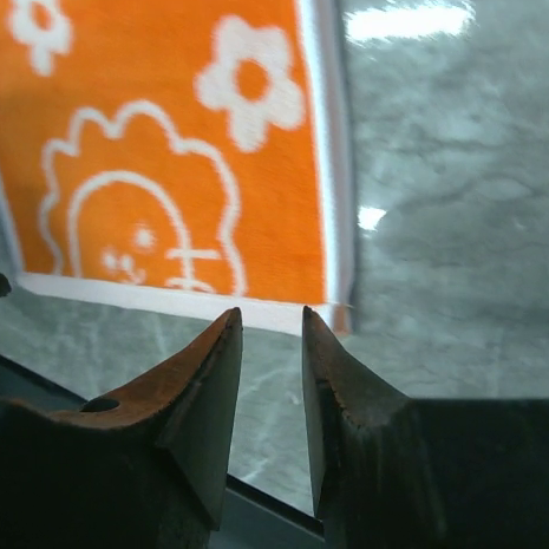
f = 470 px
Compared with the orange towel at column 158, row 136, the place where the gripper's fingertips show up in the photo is lower.
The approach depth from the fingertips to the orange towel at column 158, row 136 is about 102 mm.
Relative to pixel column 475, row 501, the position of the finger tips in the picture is higher.
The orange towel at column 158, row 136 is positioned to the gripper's left.
